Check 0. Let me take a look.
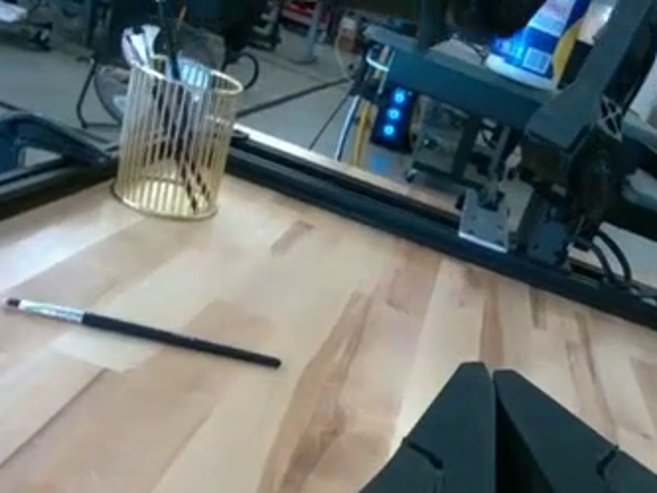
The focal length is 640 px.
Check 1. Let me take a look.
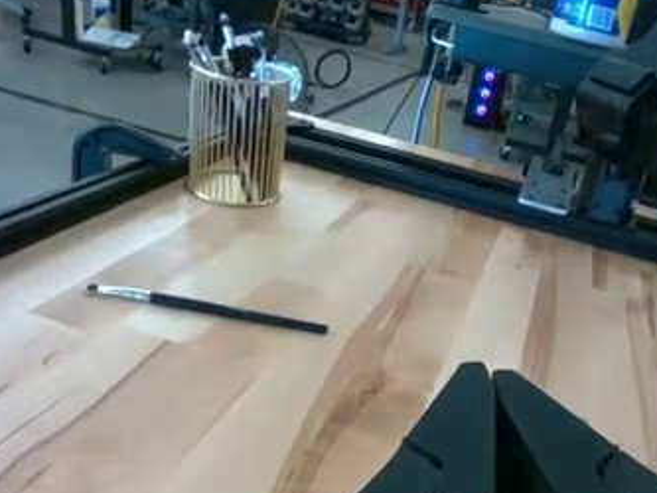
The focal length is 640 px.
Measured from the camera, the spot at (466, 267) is 0.494 metres away.
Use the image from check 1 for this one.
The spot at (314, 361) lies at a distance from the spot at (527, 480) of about 0.291 metres.
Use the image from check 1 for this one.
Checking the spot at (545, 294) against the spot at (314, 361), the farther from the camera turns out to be the spot at (545, 294).
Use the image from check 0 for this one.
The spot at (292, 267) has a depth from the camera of 0.487 metres.
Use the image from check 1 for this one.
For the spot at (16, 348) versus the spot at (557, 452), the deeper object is the spot at (16, 348).
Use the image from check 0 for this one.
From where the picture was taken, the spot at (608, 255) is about 0.674 metres away.
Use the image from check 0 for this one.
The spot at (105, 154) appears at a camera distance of 0.519 metres.
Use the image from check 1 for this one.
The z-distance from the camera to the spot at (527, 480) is 0.073 metres.
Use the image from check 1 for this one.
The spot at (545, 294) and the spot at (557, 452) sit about 0.423 metres from each other.
